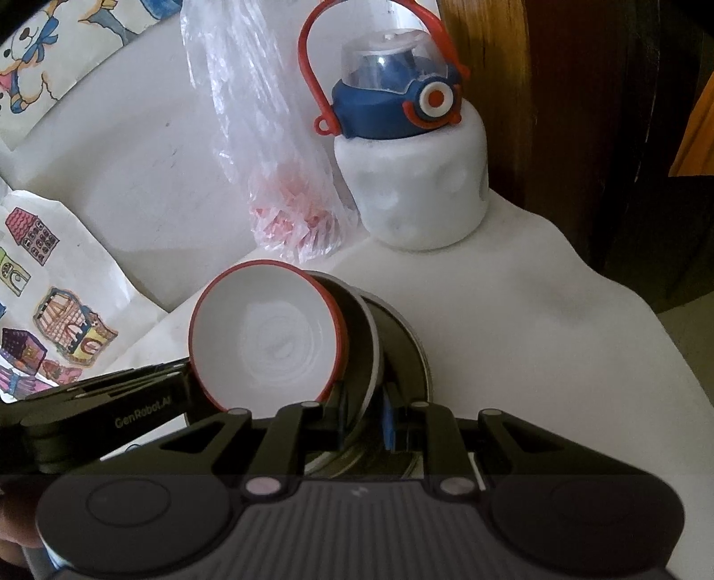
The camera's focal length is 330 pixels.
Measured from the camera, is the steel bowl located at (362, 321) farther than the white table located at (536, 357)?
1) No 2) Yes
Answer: 1)
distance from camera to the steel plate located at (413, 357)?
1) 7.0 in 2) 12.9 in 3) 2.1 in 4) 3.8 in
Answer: 1)
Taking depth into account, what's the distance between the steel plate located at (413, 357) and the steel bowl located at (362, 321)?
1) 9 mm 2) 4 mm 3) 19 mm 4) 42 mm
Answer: 4)
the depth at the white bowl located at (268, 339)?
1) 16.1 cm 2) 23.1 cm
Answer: 1)
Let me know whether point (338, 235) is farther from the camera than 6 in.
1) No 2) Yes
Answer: 2)
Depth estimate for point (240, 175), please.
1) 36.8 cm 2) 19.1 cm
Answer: 2)
